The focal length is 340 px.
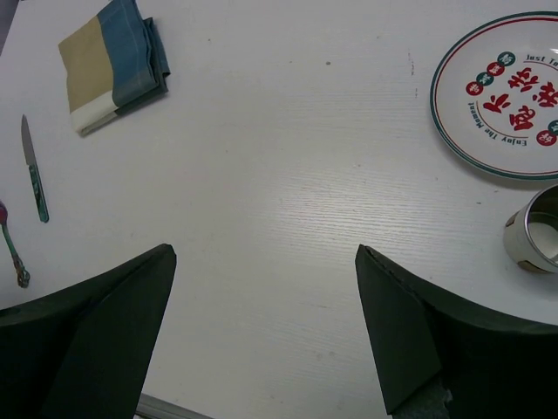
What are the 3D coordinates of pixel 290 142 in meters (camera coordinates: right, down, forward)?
(0.015, -0.097, 0.461)

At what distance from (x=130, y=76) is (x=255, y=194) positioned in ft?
0.940

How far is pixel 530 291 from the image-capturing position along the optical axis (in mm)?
342

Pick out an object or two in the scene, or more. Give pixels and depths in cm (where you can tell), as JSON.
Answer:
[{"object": "small white cup", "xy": [536, 231]}, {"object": "white plate", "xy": [506, 92], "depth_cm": 39.1}]

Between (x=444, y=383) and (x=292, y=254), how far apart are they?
35.5cm

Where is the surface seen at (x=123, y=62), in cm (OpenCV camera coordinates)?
(-25.0, -24.4, 54.3)

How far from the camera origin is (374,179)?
1.364 feet

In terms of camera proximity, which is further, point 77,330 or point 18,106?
point 18,106

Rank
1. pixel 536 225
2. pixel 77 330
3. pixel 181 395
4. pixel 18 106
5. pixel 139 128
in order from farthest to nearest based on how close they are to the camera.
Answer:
pixel 18 106 → pixel 139 128 → pixel 181 395 → pixel 536 225 → pixel 77 330

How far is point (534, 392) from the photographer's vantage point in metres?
0.052

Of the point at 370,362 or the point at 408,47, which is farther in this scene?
the point at 408,47

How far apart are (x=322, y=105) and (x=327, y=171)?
95 mm

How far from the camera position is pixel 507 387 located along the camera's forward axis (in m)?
0.057

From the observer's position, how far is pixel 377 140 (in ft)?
1.393

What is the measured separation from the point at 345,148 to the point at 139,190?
0.316 metres

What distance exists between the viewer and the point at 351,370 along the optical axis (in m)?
0.377

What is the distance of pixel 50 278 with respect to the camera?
1.772 ft

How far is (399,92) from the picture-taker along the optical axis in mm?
430
